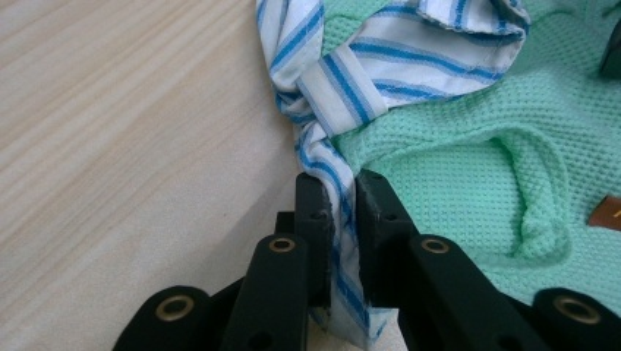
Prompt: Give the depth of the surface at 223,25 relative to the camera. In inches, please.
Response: roughly 5 inches

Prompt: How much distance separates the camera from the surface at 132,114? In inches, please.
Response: roughly 5 inches

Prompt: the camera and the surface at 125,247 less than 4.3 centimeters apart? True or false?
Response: false

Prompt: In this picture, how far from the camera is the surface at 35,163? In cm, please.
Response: roughly 11 centimeters

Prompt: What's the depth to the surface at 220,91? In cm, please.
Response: roughly 13 centimeters

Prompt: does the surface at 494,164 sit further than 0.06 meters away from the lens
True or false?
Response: true

